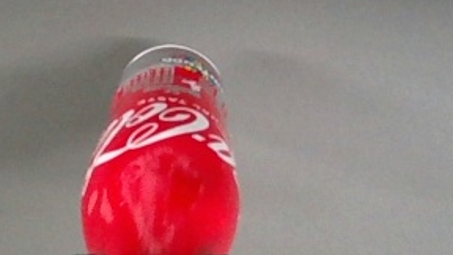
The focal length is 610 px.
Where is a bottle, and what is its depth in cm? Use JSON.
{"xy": [161, 192], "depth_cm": 16.3}
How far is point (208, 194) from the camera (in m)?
0.168
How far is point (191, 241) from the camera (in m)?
0.153
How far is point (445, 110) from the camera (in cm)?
37.4
